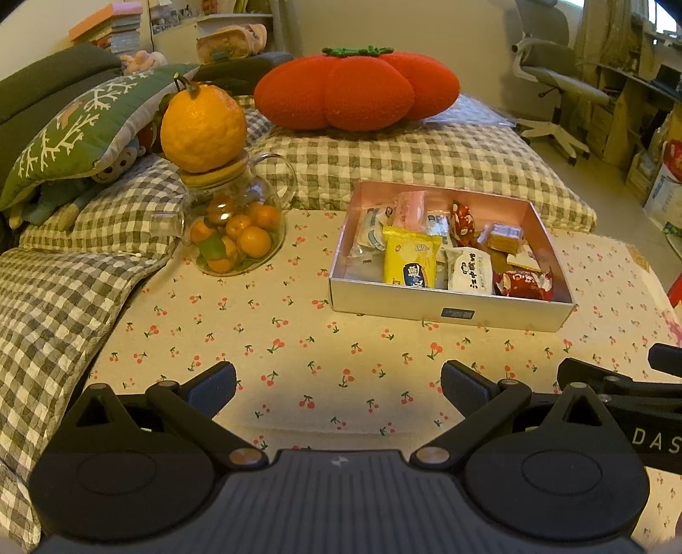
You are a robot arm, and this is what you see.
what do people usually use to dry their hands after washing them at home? a towel
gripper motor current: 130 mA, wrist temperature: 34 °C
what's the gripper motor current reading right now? 130 mA
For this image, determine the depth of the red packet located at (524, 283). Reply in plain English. From the viewpoint of this photo, the red packet located at (524, 283) is 281 mm away.
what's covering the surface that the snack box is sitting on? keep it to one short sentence it's a cream cloth with a small red cherry-like print.
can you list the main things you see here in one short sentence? there's a box of packaged snacks, a glass pitcher with small oranges in it, a big orange fruit-like object, some cushions, an office chair and a black gripper.
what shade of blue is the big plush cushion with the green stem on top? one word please red
